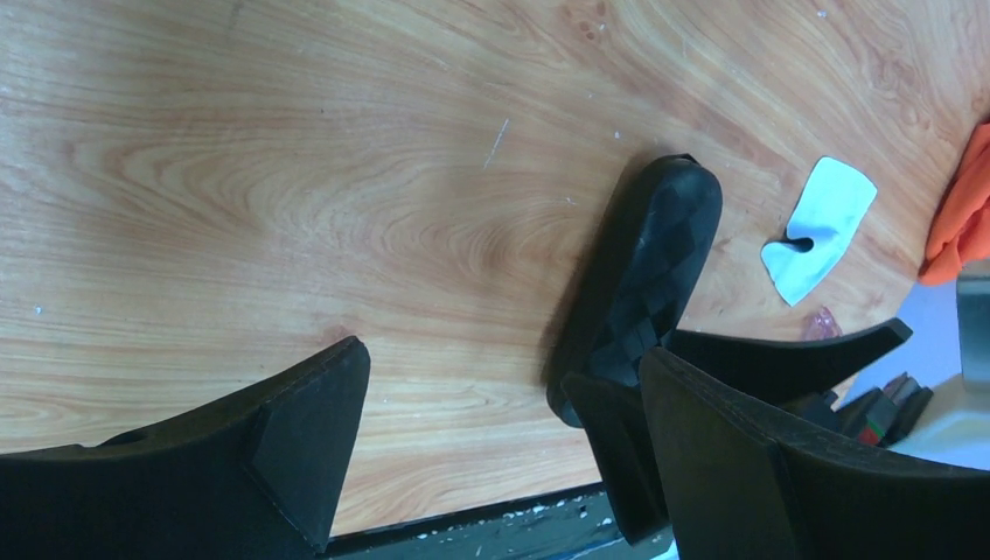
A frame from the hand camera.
**Question:** lateral offset of the cloth located at (802,257) from the end effector's fingertips. Answer in a sentence.
**Answer:** The left-right offset of the cloth located at (802,257) with respect to the end effector is 9.7 in to the right.

**Question:** Determine if the end effector, advanced 21 in along its pointing direction, would still be short of the cloth located at (802,257). (yes/no)
**Answer:** no

